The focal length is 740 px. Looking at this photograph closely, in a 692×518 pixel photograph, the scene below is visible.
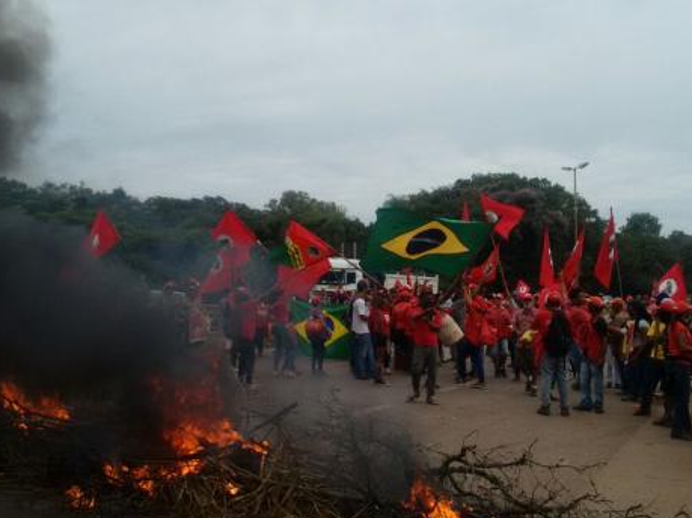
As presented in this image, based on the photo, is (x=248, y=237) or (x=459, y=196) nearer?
(x=248, y=237)

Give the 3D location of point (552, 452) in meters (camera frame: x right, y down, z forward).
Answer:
(2.14, 2.01, 7.62)

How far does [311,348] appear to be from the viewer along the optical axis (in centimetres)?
1393

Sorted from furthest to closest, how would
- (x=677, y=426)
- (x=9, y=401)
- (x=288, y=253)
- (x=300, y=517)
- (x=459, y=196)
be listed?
(x=459, y=196), (x=288, y=253), (x=677, y=426), (x=9, y=401), (x=300, y=517)

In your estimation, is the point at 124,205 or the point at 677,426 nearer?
the point at 677,426

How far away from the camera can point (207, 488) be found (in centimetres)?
517

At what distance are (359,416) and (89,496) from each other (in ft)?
11.6

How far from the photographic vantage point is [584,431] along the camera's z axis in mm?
8798

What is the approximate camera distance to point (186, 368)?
629 centimetres

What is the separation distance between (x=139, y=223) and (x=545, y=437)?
10359 millimetres

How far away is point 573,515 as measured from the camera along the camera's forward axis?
16.0 feet

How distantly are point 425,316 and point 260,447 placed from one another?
5.06 meters

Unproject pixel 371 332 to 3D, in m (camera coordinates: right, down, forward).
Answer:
(0.47, 1.35, 13.64)

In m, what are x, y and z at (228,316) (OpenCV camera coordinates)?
(-1.78, 0.88, 11.30)

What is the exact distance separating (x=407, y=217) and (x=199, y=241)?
678 cm

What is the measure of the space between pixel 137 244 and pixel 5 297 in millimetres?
7067

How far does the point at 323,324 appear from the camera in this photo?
13.4m

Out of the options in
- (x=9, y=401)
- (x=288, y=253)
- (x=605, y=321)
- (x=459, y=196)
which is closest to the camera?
(x=9, y=401)

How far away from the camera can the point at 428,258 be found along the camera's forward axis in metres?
10.9

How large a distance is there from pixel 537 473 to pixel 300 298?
8.38 m

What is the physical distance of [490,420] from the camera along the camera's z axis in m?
9.29

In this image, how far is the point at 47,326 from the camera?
6835mm

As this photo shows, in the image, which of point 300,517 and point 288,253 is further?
point 288,253
